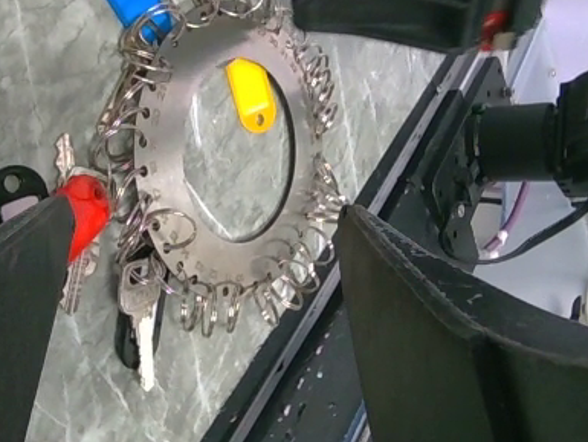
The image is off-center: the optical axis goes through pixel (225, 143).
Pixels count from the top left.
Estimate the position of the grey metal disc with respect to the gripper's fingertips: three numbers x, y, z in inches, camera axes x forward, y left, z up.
(5.0, -0.1, -1.4)
